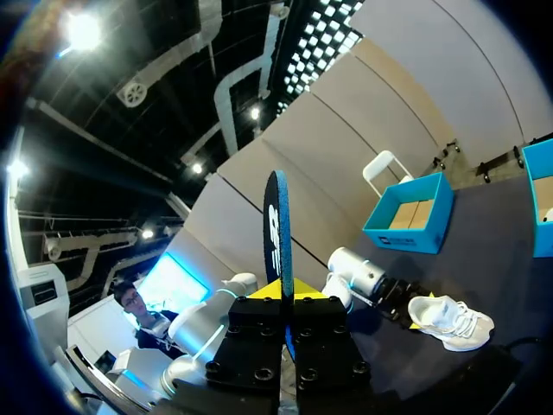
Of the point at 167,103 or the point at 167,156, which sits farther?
the point at 167,156

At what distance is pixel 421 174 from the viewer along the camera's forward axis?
192.7 centimetres

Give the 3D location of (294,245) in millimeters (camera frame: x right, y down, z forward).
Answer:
(52, 317, 1762)

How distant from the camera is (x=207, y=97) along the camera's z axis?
3.929m

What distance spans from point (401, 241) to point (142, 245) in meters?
8.217

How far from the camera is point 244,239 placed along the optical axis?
180.6 centimetres

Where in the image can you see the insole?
(278,234)

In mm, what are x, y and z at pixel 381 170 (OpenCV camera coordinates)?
(1024, -464, 1795)

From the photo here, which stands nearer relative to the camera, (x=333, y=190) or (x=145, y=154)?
(x=333, y=190)

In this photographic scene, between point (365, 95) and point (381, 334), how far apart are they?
2.277m

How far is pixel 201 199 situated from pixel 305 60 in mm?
4866

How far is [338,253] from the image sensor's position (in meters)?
0.582

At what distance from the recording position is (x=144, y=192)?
13.833ft

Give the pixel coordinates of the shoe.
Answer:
(449,319)

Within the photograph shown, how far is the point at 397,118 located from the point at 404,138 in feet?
0.883

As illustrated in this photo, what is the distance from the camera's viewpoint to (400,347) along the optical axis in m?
0.357

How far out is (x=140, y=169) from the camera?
3936 millimetres

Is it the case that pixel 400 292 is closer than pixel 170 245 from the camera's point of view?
Yes

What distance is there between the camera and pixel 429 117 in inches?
63.08
